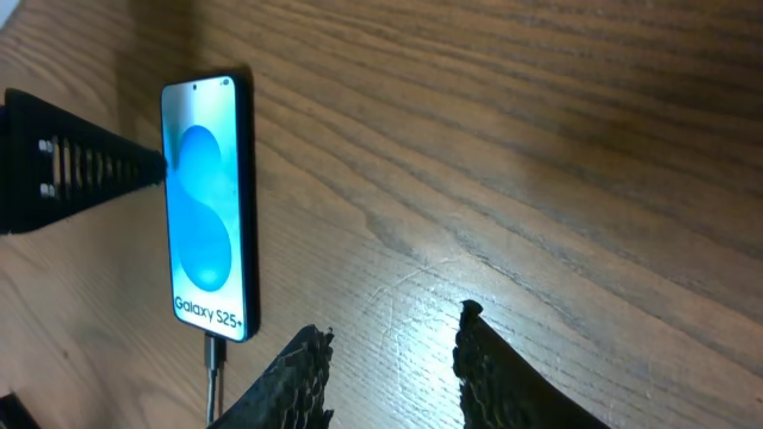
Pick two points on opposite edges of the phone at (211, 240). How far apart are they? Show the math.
Actual size ≈ 15.4 cm
Opposite edges: (205, 77), (215, 332)
Size in the image = √((215 − 205)² + (332 − 77)²) = 255 px
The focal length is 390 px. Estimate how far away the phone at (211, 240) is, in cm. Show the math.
Depth = focal length × actual size / size in the image = 390 × 15.4 / 255 = 23.6 cm
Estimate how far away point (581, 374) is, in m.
0.148
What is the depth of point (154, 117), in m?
0.262
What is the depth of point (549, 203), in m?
0.147
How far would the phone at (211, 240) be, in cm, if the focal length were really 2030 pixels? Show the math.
Depth = focal length × actual size / size in the image = 2030 × 15.4 / 255 = 122.6 cm
